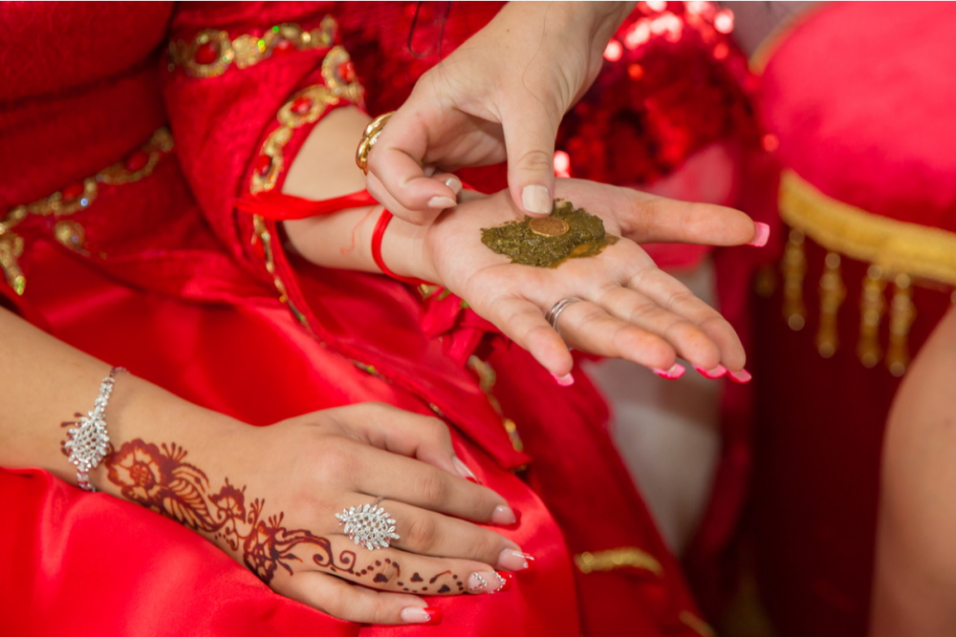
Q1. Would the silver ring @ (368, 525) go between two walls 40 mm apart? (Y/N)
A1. Y

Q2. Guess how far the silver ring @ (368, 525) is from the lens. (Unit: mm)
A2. That's 465 mm.

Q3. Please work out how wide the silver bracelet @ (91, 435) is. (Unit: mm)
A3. Somewhere near 19 mm.

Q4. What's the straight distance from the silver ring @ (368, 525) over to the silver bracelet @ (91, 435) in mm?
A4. Somewhere around 137 mm.

